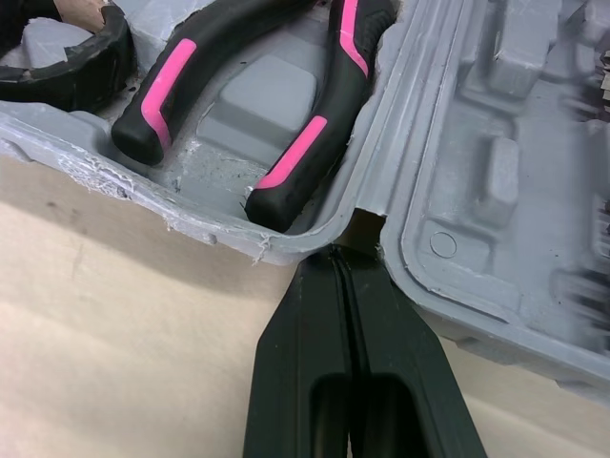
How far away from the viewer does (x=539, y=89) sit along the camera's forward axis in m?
0.129

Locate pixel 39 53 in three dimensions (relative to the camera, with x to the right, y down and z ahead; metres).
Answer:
(-0.071, -0.048, 0.099)

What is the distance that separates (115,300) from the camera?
0.090 metres

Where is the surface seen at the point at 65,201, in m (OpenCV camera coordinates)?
(-0.063, -0.008, 0.097)

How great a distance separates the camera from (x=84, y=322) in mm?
87

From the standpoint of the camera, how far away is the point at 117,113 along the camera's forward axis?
10.0 cm

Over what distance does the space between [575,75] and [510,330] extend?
109 millimetres

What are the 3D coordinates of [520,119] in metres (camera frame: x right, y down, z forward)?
(0.071, -0.037, 0.120)

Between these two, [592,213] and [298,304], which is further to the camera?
[592,213]

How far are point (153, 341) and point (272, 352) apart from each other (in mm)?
40

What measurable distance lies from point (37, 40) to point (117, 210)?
5.2 centimetres

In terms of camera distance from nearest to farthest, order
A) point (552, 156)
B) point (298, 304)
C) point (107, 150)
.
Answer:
point (298, 304), point (107, 150), point (552, 156)

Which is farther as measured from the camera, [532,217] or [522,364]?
[532,217]

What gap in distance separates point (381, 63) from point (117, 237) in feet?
0.299

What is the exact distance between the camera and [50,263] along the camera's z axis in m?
0.091

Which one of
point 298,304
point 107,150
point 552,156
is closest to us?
point 298,304

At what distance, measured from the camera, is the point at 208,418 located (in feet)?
0.270

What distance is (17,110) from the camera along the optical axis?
0.277 ft

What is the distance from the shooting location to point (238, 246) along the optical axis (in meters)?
0.086

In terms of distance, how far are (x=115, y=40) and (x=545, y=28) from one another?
0.144 metres

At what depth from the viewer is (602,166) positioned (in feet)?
0.366

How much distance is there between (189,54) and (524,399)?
0.401 feet

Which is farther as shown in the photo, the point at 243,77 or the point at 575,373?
the point at 243,77
